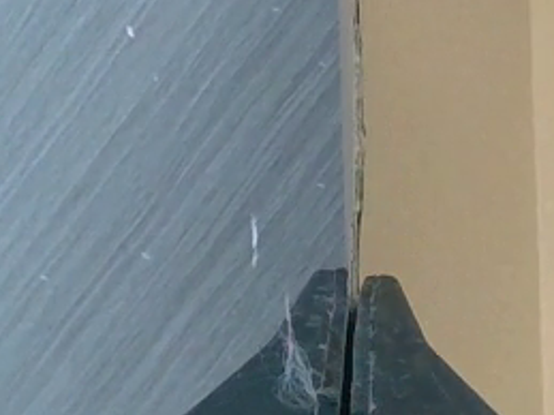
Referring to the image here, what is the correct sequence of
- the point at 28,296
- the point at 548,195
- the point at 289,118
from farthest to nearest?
1. the point at 28,296
2. the point at 289,118
3. the point at 548,195

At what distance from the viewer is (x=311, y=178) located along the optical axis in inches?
15.87

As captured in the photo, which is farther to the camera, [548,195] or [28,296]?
[28,296]

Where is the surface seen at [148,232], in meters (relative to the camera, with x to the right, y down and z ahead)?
(-0.063, 0.012, 0.424)

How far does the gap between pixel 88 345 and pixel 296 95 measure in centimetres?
16.2

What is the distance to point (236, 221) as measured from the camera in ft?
1.35

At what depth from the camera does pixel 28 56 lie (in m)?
0.44

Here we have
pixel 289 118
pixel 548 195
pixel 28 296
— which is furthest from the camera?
pixel 28 296

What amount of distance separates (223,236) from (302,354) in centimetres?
31.1

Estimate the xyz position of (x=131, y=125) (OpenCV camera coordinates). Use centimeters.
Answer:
(-7.2, -4.1, 42.7)

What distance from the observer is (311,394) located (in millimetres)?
90

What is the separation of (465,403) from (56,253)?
37.2 centimetres

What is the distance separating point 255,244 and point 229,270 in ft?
0.06

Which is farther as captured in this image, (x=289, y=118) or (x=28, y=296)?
(x=28, y=296)

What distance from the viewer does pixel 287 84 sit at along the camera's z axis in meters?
0.41

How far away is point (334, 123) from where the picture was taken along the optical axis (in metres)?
0.40

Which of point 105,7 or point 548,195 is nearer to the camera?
point 548,195

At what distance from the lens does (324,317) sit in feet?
0.39

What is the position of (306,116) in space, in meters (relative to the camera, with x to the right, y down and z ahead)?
(0.015, -0.044, 0.404)

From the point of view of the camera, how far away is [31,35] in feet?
1.45

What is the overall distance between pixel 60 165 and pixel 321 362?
1.171 feet

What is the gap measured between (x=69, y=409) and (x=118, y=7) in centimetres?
20.4

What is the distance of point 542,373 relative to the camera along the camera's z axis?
1.176 feet
